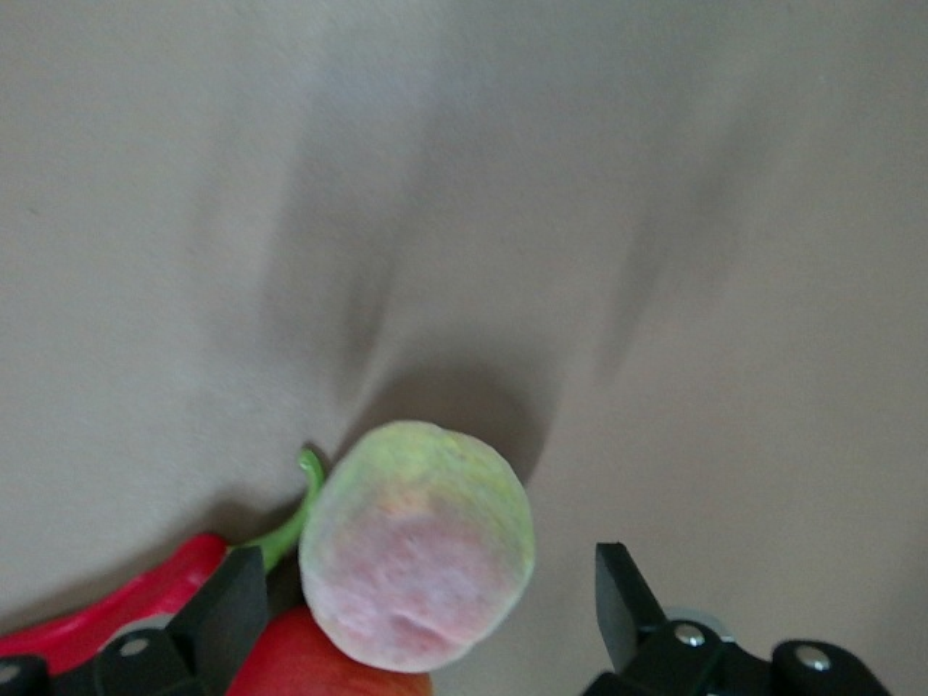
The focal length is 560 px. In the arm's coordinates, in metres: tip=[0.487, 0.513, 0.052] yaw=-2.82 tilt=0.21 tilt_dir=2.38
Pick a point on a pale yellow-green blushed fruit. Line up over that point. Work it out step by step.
Pale yellow-green blushed fruit: pixel (418, 544)
Going straight down, the gripper lands at: (430, 554)
Offset right in the image: about -0.003 m
Offset up in the image: about 0.009 m
Image right, in the arm's axes = (cos(yaw), sin(yaw)) = (cos(-2.82), sin(-2.82)) = (-0.949, -0.316)
Image up, in the arm's axes = (-sin(yaw), cos(yaw)) = (0.316, -0.949)
Move = offset right * image right + offset up * image up = -0.003 * (-0.949, -0.316) + 0.009 * (0.316, -0.949) = (0.006, -0.008) m
Target = tip + move = (0.487, 0.513) + (0.006, -0.008) = (0.493, 0.505) m
Length of the move = sqrt(0.006^2 + (-0.008)^2) = 0.010 m
Lined up before moving (within 0.02 m)? 0.010 < 0.02, so yes
